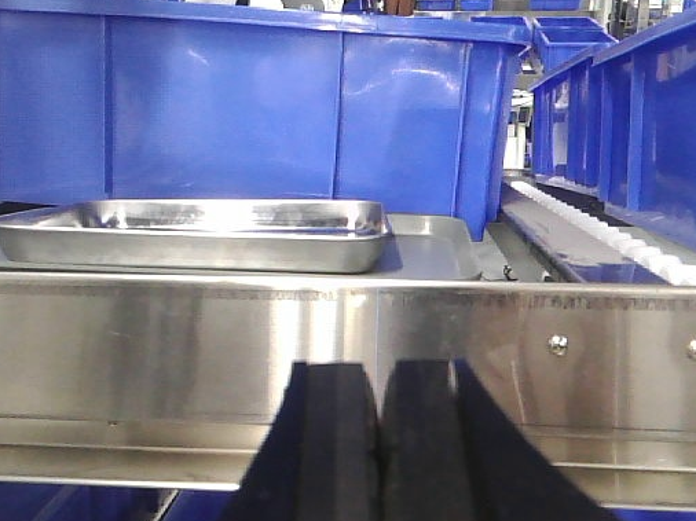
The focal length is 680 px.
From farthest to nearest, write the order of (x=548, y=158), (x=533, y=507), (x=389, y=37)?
(x=548, y=158), (x=389, y=37), (x=533, y=507)

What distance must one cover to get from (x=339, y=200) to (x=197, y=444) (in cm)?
27.2

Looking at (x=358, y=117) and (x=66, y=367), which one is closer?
(x=66, y=367)

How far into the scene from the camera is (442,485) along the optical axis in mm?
84

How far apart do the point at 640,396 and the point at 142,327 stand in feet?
0.70

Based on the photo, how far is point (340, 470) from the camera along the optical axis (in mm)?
88

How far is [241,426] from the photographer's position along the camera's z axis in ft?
0.99

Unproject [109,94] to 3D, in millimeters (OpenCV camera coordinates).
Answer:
(-193, -135, 551)

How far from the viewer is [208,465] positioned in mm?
305

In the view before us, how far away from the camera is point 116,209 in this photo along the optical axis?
53.6 centimetres

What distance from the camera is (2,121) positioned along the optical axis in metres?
0.56

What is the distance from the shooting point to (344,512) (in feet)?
0.26

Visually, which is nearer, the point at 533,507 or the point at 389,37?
the point at 533,507

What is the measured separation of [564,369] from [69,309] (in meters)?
0.21

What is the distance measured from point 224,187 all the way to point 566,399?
35.8 cm

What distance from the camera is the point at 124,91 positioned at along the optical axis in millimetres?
550

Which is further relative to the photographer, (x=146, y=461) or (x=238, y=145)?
(x=238, y=145)

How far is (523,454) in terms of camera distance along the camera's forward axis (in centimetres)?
8.6

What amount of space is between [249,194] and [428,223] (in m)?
0.15

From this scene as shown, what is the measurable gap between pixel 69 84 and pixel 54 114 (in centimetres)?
2.8

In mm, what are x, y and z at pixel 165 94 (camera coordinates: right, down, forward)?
(-148, -135, 548)

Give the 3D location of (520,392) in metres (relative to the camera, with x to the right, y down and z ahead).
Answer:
(0.073, 0.056, 0.291)

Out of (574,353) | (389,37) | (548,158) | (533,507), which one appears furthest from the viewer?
(548,158)
